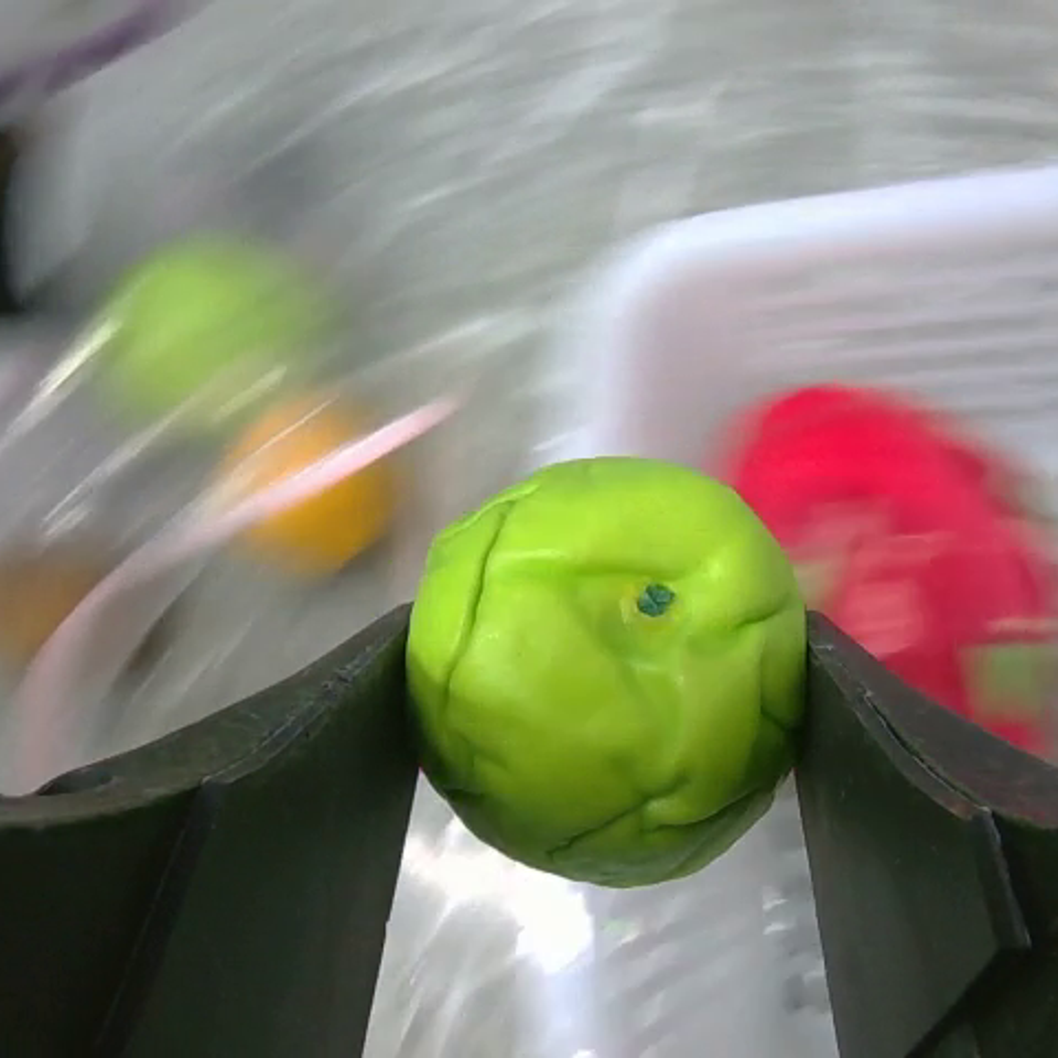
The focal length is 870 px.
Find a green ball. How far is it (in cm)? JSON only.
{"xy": [609, 638], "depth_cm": 11.4}
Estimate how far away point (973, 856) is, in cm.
6.5
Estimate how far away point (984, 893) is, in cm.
6.3
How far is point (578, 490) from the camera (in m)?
0.126
